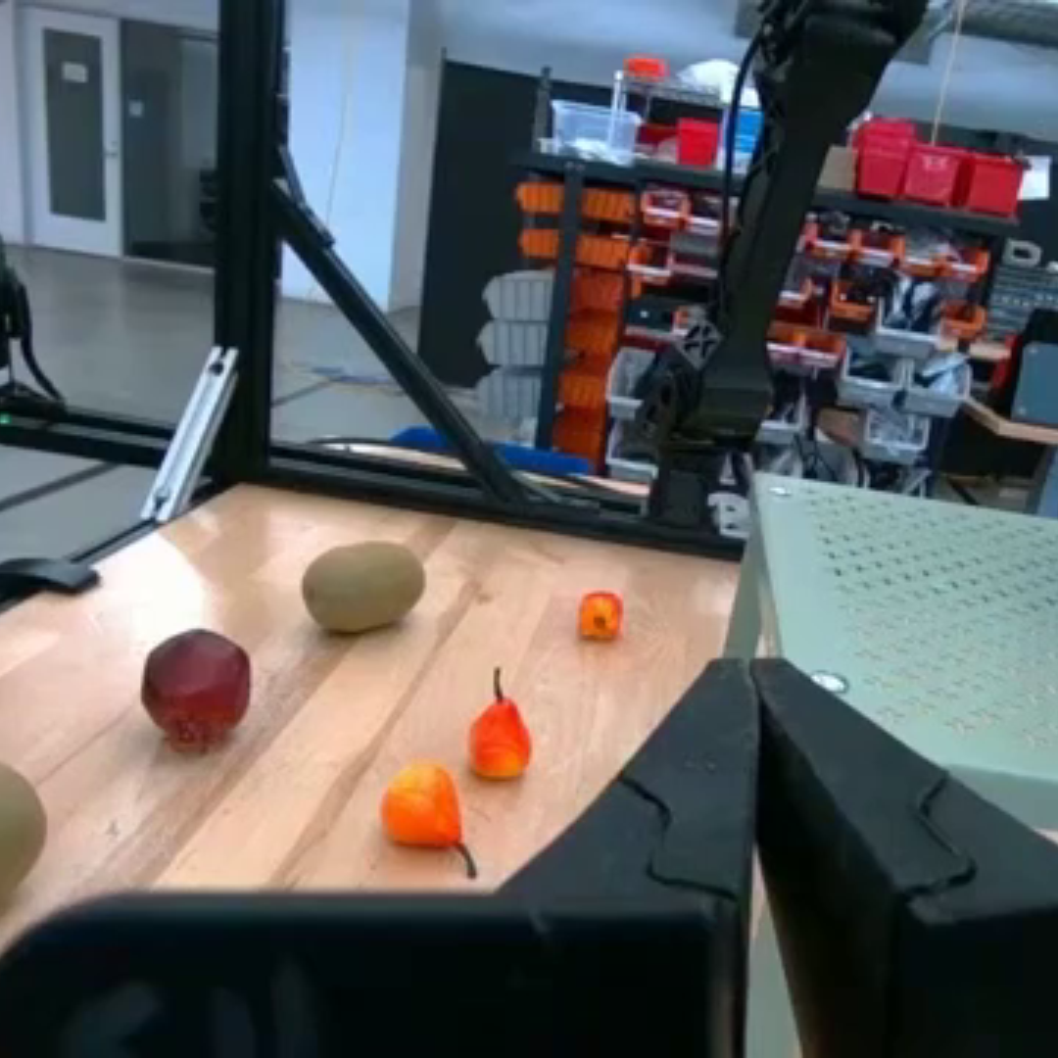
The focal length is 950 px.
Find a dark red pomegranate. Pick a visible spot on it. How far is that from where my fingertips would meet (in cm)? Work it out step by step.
Where the fingertips would meet: at (742, 696), depth ≈ 10.9 cm
Dark red pomegranate: at (198, 662), depth ≈ 41.1 cm
Ahead = object depth − fingertip depth = 41.1 − 10.9 = 30.2 cm
Right of the fingertips ≈ -20.7 cm
Down from the fingertips ≈ 3.7 cm
Distance = √(ahead² + right² + down²) = √(30.2² + (-20.7)² + 3.7²) = 36.8 cm
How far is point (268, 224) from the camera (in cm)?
70.3
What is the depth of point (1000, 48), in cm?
469.6
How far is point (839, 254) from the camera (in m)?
2.32
